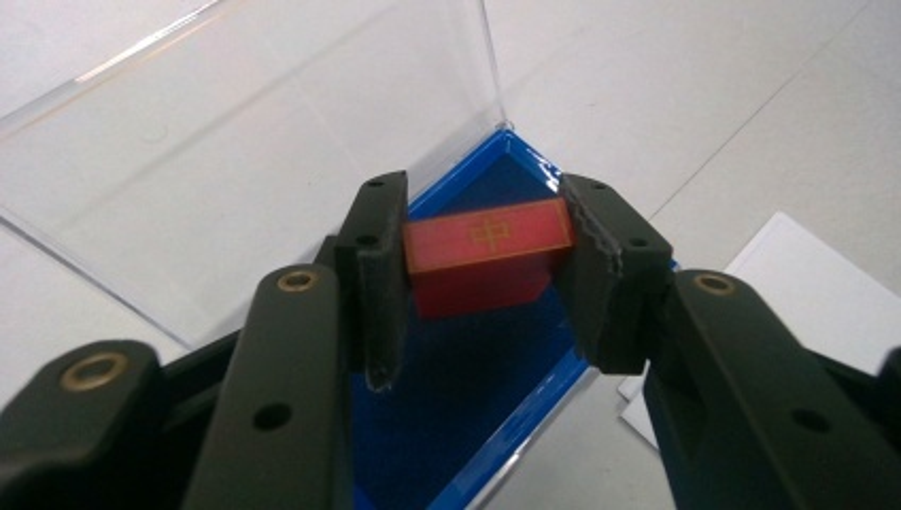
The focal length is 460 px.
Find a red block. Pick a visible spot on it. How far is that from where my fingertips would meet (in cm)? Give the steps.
Where the fingertips would meet: at (471, 235), depth ≈ 10.8 cm
Red block: at (485, 253), depth ≈ 9.7 cm
Ahead = object depth - fingertip depth = 9.7 - 10.8 = -1.1 cm
Right of the fingertips ≈ 0.3 cm
Down from the fingertips ≈ 0.4 cm
Total distance = √(ahead² + right² + down²) = √((-1.1)² + 0.3² + 0.4²) = 1.2 cm
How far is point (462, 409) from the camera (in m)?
0.14
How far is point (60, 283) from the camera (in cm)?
17.0
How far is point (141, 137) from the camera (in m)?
0.20
